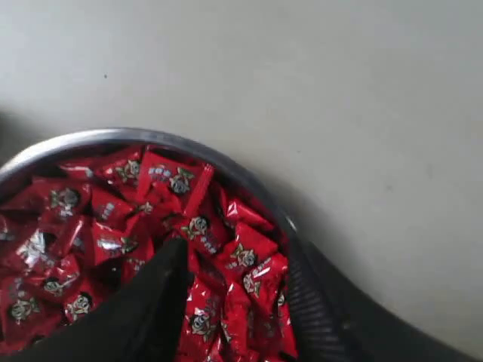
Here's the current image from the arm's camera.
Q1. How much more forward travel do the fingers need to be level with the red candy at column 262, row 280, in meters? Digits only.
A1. 0.079

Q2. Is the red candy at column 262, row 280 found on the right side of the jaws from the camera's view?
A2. Yes

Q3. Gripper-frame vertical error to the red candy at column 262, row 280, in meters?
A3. down 0.067

